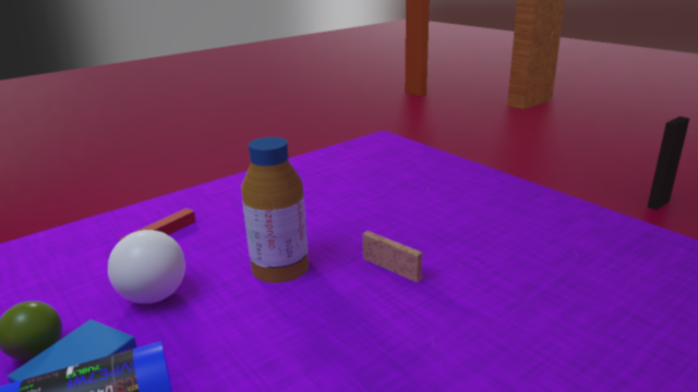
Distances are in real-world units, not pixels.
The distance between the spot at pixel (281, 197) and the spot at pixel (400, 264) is 0.11 m.
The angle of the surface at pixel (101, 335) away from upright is 90°.
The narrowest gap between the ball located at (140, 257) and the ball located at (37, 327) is 0.04 m.
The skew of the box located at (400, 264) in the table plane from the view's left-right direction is 42°.
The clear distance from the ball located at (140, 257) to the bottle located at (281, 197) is 0.05 m.
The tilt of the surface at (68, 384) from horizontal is 9°.
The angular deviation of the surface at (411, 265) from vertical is 0°.
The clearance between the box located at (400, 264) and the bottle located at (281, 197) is 0.05 m.
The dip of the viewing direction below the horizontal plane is 25°.
